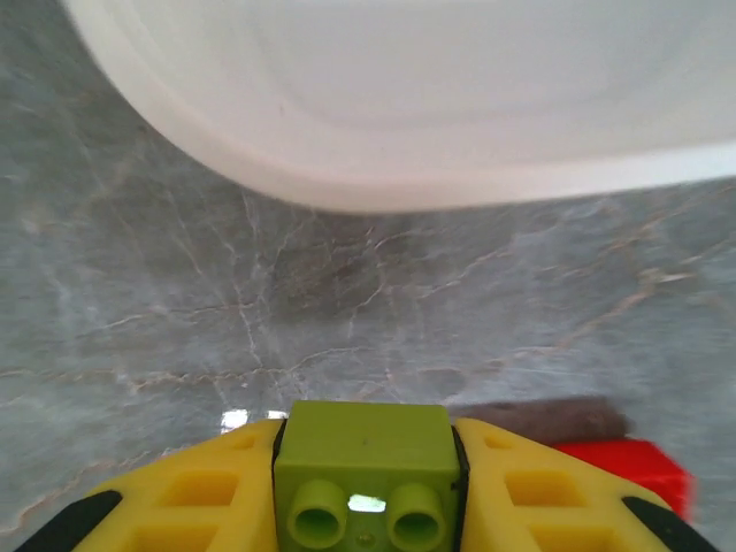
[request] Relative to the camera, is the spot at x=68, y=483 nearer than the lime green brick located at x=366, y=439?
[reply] no
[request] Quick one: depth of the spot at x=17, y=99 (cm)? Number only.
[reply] 13
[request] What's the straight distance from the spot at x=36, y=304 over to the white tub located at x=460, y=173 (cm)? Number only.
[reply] 14
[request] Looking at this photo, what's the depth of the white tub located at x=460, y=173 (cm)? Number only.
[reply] 7
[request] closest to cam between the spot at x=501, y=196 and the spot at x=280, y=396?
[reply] spot at x=501, y=196
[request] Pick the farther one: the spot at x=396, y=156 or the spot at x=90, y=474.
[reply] spot at x=90, y=474
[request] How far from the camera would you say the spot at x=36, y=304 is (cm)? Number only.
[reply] 14
